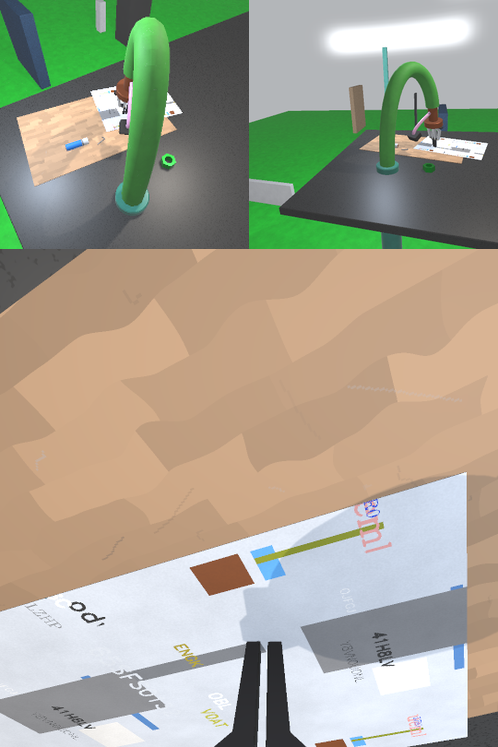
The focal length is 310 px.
depth to the surface at (x=136, y=707): 172 mm.
depth to the surface at (x=275, y=531): 103 mm.
depth to the surface at (x=359, y=730): 189 mm.
depth to the surface at (x=329, y=655): 143 mm.
depth to the surface at (x=457, y=732): 191 mm.
depth to the surface at (x=305, y=688): 161 mm.
true distance the surface at (x=359, y=730) to the surface at (x=275, y=531): 170 mm.
depth to the surface at (x=95, y=627): 133 mm.
